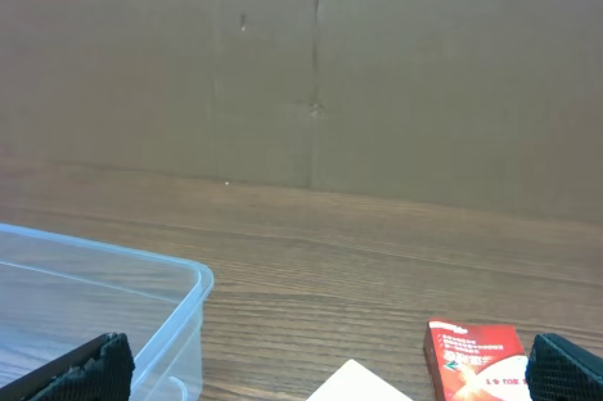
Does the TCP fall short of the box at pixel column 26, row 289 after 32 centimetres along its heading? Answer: no
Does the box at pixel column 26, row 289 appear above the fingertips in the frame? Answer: yes
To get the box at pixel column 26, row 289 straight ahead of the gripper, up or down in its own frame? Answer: down
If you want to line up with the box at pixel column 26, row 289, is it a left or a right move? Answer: left
